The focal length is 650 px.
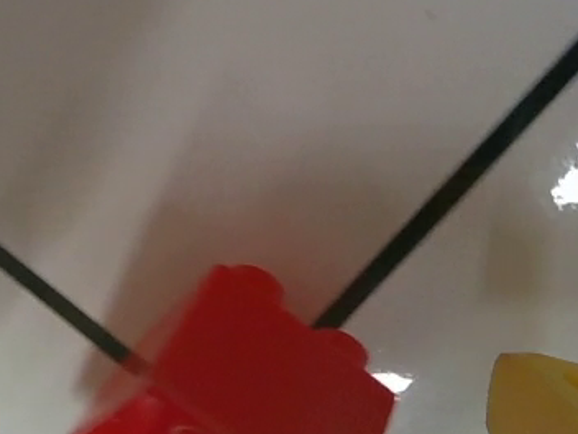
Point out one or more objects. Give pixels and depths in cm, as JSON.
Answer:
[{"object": "red brick", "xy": [240, 411], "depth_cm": 8.6}]

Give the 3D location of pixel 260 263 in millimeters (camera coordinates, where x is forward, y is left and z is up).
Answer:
(112, 5, -8)

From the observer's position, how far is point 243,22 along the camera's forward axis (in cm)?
10.0

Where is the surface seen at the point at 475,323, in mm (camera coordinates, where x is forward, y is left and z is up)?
(113, -31, -17)

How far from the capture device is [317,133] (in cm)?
10.5

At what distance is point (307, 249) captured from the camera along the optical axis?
0.111 metres

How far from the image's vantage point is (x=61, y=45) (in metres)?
0.102

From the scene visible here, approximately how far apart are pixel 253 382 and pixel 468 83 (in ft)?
0.182

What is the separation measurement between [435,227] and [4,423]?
0.289ft

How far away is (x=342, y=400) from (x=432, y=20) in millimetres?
57

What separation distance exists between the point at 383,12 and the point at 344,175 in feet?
0.086

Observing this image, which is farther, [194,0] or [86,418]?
[86,418]

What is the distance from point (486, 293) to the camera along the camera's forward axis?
0.367 feet

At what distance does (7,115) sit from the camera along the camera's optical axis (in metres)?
0.106

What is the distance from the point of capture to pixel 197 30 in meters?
0.101

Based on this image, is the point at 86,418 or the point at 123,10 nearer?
the point at 123,10

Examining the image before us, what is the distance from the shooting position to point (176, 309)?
0.359 ft
